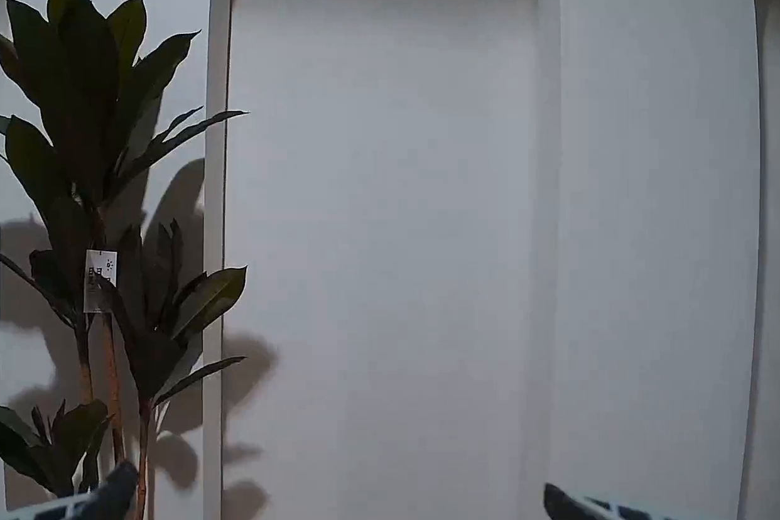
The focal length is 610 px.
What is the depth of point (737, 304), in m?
1.362
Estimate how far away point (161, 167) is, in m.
1.342
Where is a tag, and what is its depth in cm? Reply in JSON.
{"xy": [102, 262], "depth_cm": 119.3}
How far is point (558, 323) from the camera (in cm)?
137.3
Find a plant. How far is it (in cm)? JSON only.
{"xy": [74, 59], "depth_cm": 102.1}
